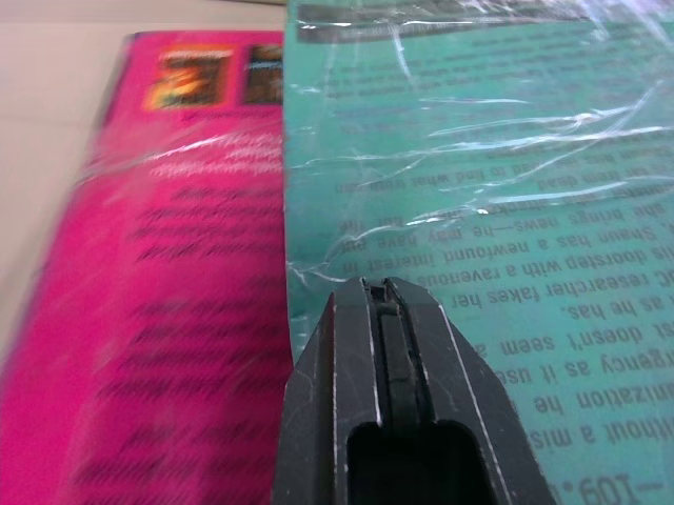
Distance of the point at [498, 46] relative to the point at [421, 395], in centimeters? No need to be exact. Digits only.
14
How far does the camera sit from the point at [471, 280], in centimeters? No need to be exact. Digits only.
11
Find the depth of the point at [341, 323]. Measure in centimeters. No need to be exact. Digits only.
7
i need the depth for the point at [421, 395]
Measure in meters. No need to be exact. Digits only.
0.06
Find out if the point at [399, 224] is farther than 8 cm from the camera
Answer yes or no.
yes
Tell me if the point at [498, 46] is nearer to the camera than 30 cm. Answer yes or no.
yes
